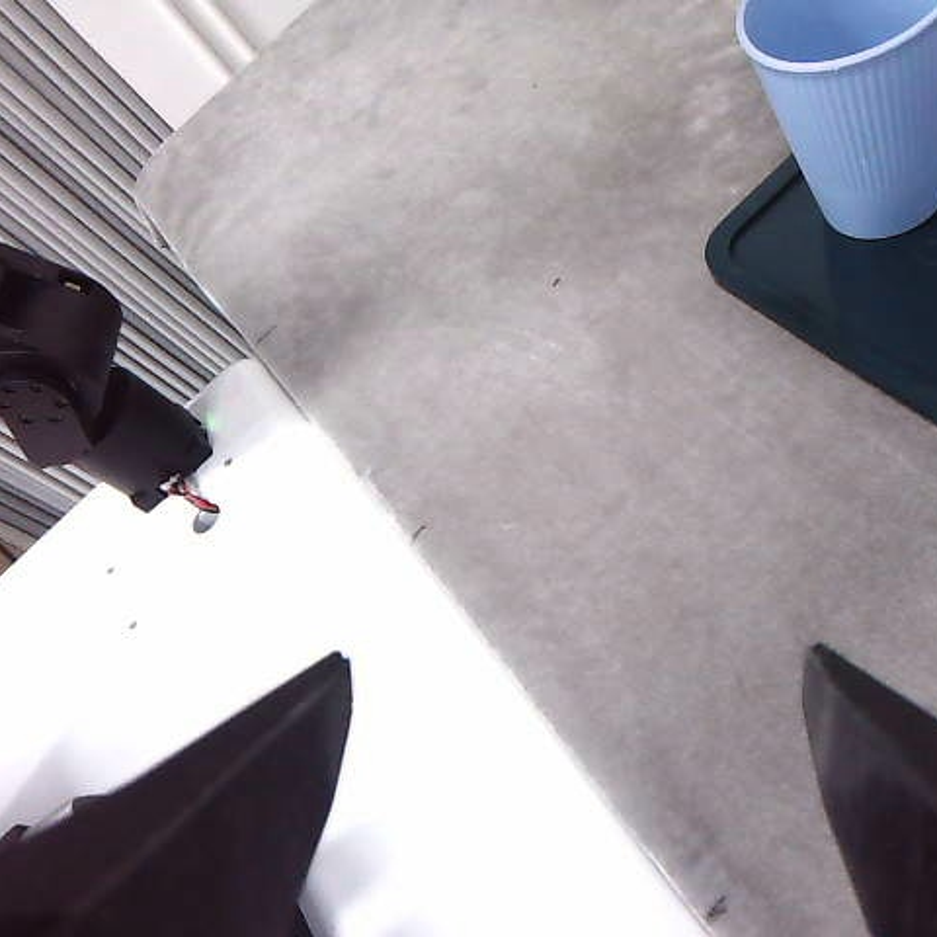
Say how far the tool tip is from the blue cup at pixel (859, 77). [inches]

10.7 inches

